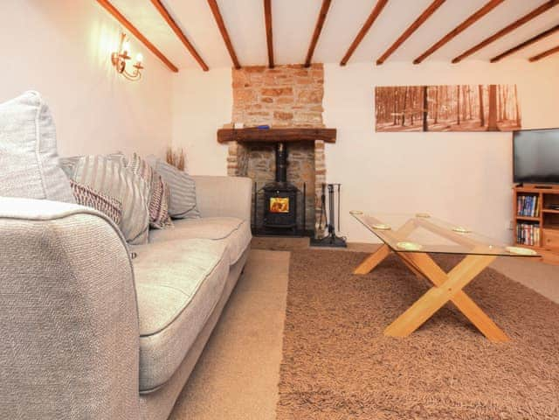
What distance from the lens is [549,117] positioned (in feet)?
12.0

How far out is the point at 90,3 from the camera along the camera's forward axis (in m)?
2.38

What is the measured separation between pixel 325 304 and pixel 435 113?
3165 mm

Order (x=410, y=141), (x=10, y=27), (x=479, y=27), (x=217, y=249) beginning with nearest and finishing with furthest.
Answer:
(x=217, y=249) → (x=10, y=27) → (x=479, y=27) → (x=410, y=141)

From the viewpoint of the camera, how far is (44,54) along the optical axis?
6.45ft

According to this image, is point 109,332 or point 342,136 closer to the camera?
point 109,332

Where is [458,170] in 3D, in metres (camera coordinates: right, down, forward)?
(2.30, -0.51, 3.77)

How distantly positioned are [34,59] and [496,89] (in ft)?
15.4

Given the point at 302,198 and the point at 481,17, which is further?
the point at 302,198

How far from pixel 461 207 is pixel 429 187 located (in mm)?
479

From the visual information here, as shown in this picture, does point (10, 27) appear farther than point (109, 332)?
Yes

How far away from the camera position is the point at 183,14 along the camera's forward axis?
2.64 m

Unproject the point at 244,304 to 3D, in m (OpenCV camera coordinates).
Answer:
(-0.22, 0.59, 1.83)

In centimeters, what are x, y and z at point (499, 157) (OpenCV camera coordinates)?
(278, -67, 371)

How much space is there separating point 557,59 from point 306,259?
3979mm

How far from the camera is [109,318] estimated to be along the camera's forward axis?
491 millimetres

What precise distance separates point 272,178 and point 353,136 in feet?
4.20

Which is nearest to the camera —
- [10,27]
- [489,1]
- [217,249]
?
[217,249]

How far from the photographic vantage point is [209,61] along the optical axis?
3746 millimetres

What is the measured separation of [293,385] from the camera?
3.63 ft

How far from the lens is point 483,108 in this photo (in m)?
3.70

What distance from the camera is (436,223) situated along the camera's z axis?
2219mm

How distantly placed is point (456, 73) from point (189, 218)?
12.3 ft
